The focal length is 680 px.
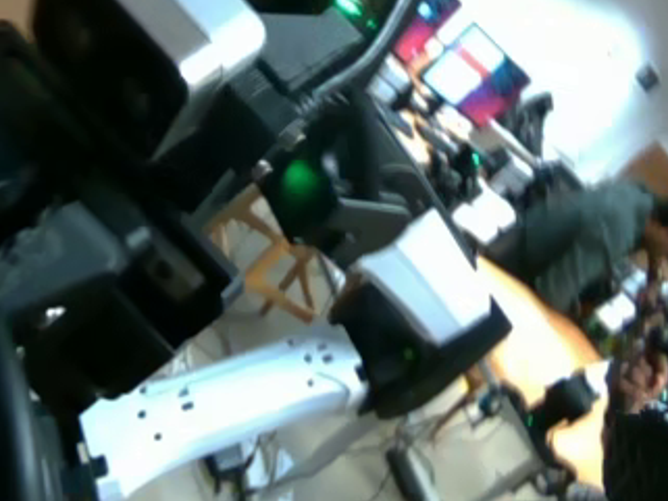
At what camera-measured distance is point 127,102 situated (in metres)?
0.137

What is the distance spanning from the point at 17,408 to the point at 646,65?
529.2 cm

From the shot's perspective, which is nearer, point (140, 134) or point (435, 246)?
point (140, 134)

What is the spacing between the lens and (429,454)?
2.373 m

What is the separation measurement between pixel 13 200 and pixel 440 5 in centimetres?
314.0

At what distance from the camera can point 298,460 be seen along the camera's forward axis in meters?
2.173

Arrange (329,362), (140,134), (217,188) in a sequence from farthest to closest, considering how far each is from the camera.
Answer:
(329,362), (217,188), (140,134)

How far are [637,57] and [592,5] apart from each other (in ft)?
2.141

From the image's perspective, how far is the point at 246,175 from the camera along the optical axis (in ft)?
0.509

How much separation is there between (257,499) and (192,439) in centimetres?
162.4

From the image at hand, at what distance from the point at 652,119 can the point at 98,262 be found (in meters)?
5.561

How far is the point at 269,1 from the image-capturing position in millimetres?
206

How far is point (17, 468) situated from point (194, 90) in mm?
71

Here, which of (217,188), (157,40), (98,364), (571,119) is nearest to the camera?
(157,40)

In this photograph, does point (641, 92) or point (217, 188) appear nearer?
point (217, 188)

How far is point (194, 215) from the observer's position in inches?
7.29

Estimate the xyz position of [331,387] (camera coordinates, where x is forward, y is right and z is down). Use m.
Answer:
(0.481, -0.002, 0.095)

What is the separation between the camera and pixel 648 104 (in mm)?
4975

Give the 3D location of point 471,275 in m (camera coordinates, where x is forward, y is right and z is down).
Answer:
(0.468, 0.093, 0.016)

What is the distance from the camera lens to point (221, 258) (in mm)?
187

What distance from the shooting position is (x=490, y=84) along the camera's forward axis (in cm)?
375.7

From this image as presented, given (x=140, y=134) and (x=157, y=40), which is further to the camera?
(x=140, y=134)

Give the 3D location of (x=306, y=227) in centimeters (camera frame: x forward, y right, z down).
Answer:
(28.2, -1.1, -1.0)
